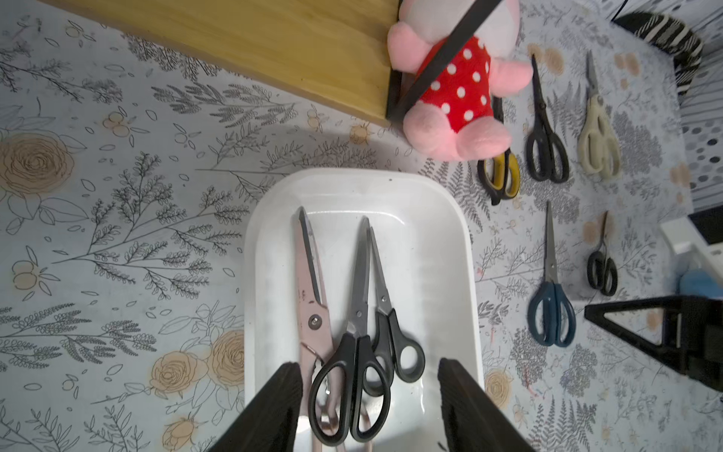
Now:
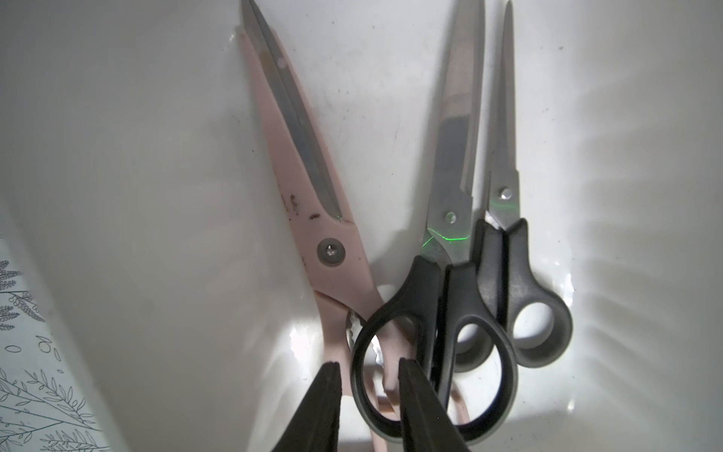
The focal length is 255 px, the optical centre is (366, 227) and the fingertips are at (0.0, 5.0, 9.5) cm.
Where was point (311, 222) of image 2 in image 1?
[309, 304]
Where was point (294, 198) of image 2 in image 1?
[304, 292]
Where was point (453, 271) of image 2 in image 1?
[360, 339]
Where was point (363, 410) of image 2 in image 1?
[314, 426]
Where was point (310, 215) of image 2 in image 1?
[309, 301]
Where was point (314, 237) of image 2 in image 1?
[309, 313]
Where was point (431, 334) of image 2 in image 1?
[351, 374]
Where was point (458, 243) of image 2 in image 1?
[362, 326]
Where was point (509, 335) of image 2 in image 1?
[393, 367]
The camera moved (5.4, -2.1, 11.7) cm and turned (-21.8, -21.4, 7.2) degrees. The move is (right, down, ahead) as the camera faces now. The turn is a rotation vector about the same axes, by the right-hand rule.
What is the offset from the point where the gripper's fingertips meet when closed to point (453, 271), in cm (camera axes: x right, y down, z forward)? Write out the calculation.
Same point in image 1: (360, 339)
Lens distortion: small, but non-square pixels can throw off triangulation
Depth ≈ 10.3 cm
Right of the camera = (x − centre x) × depth ÷ focal length = (453 − 366) × 10.3 ÷ 255 = 3.5 cm
Down from the camera = (y − centre y) × depth ÷ focal length = (271 − 227) × 10.3 ÷ 255 = 1.8 cm
From the fingertips = (right, down, depth) − fingertips = (3.5, 1.8, 10.3) − (0.0, 5.0, 9.5) = (3.5, -3.2, 0.8) cm
If I closed now, would that point be between the fingertips? no
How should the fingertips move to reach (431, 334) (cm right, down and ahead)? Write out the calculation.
Same point in image 1: (351, 374)
Lens distortion: small, but non-square pixels can throw off triangulation
Depth ≈ 10.3 cm
Right of the camera ≈ 2.6 cm
Down from the camera ≈ 4.1 cm
From the fingertips = (right, down, depth) − fingertips = (2.6, 4.1, 10.3) − (0.0, 5.0, 9.5) = (2.6, -0.9, 0.8) cm
If I closed now, would that point be between the fingertips? maybe
